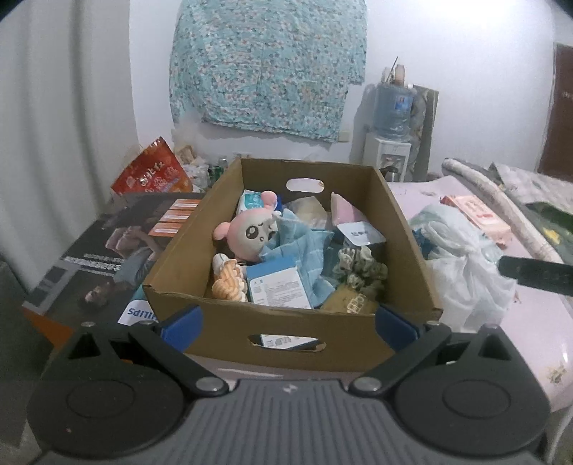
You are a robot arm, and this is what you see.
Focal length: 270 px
(1) For this image, determine the depth of the pink plush doll near (250, 233).
Solution: 39.0 cm
(2) How far is the orange knitted toy near (229, 282) away from the dark printed carton near (107, 258)?
Solution: 38.3 cm
(3) The blue cloth near (304, 246) and the red bag near (154, 171): distance?
Solution: 125.5 cm
(4) Which is farther away in this picture, the open cardboard box near (351, 319) or the dark printed carton near (107, 258)?
Solution: the dark printed carton
(5) Can you estimate how far the pink plush doll near (250, 233) is from point (70, 174)?
Solution: 126.6 cm
(6) camera to the red bag near (154, 171) distance pls
Solution: 130.3 cm
(7) depth of the orange knitted toy near (229, 282)
Solution: 33.6 cm
(8) is point (88, 118) nearer to camera compared to the blue cloth near (304, 246)
(yes/no)
Solution: no
